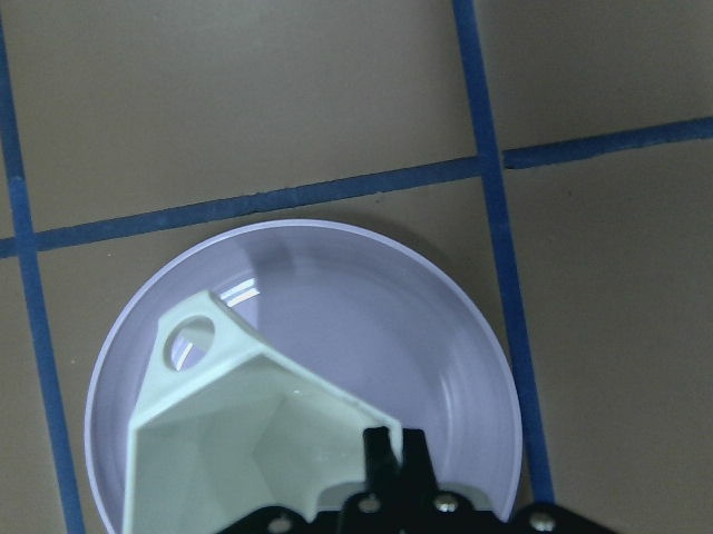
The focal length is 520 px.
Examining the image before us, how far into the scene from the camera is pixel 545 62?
0.249 metres

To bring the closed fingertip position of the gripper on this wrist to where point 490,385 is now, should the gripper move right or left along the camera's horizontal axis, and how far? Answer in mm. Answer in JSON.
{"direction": "right", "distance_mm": 48}

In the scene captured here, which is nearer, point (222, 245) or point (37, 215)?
point (222, 245)

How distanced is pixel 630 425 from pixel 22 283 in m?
0.314

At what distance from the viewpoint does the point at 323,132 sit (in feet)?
0.838

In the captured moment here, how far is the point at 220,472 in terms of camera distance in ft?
0.633

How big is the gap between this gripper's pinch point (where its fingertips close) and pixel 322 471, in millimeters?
52

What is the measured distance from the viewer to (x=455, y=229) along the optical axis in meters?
0.253

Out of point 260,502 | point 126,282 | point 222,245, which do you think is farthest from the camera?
point 126,282

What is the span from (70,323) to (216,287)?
3.25 inches

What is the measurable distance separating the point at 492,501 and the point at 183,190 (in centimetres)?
21.1

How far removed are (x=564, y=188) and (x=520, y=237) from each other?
1.24 inches

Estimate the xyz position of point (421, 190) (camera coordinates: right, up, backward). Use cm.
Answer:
(3.0, 3.7, -25.4)

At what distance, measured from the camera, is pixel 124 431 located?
0.250m

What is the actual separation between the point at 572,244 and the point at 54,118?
10.54 inches

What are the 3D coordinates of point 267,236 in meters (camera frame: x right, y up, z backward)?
(-0.044, 0.014, -0.240)

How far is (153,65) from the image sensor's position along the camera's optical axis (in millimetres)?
259

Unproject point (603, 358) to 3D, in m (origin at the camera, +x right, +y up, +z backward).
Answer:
(0.118, -0.045, -0.251)

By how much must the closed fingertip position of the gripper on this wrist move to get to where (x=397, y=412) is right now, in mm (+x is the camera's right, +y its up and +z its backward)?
(6, -13, -92)

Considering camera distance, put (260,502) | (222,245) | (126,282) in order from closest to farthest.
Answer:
(260,502), (222,245), (126,282)

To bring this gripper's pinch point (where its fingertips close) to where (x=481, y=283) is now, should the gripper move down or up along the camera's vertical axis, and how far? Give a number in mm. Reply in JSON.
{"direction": "up", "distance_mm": 50}

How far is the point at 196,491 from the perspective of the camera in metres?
0.185

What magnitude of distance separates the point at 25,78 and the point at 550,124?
26.6 cm

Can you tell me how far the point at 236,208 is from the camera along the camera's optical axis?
10.19 inches

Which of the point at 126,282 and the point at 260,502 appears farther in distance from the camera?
the point at 126,282

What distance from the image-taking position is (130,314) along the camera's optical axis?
0.784 feet
